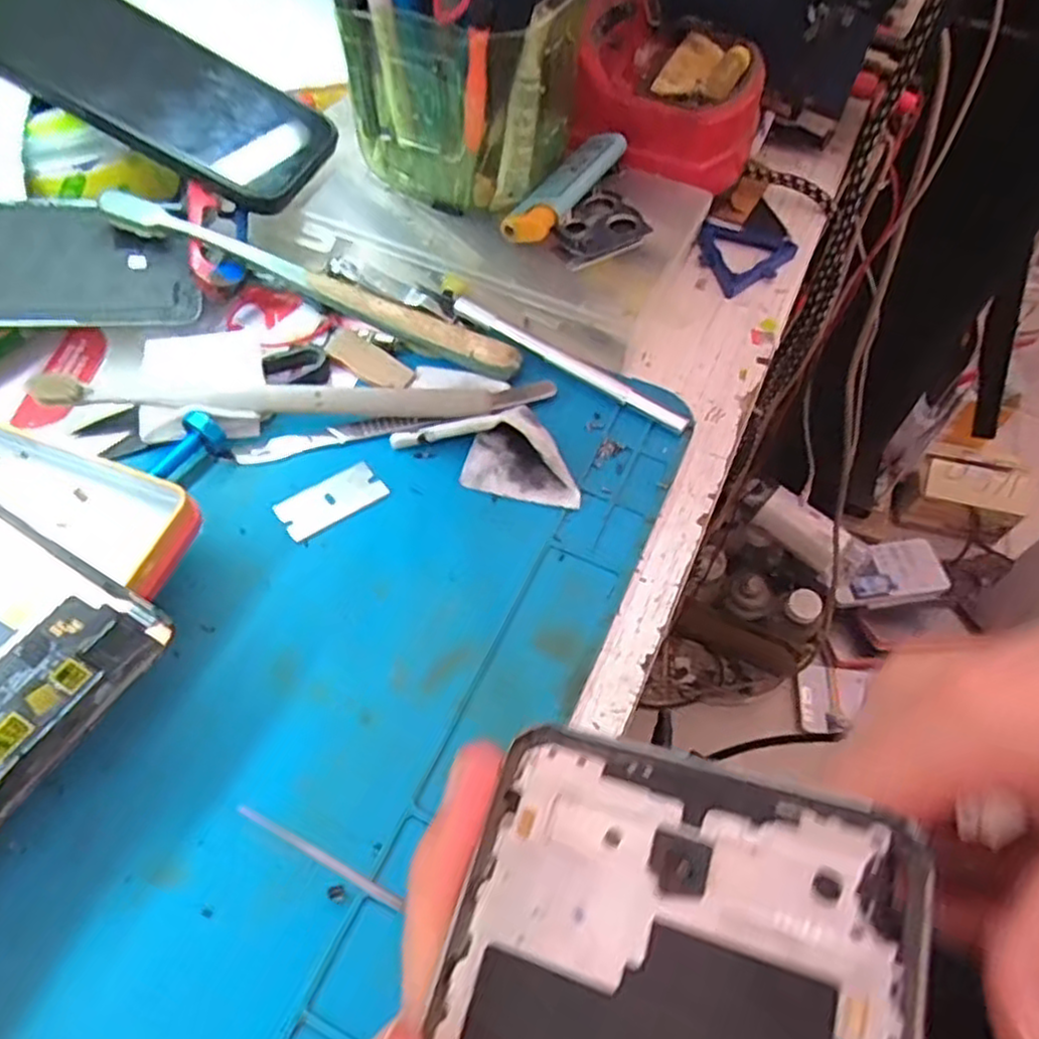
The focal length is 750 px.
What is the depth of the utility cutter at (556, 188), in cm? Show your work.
Edges: (510, 241), (621, 134)
Physical size across the line of sight: about 6.8 cm
Size in the image = sqrt((621 - 510)^2 + (241 - 134)^2) = 154 px
Distance = focal length * physical size / size in the image = 750 * 6.8 / 154 = 33.1 cm
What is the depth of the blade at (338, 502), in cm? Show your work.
Edges: (285, 529), (380, 479)
Physical size across the line of sight: about 4.0 cm
Size in the image = sqrt((380 - 285)^2 + (529 - 479)^2) = 107 px
Distance = focal length * physical size / size in the image = 750 * 4.0 / 107 = 28.0 cm
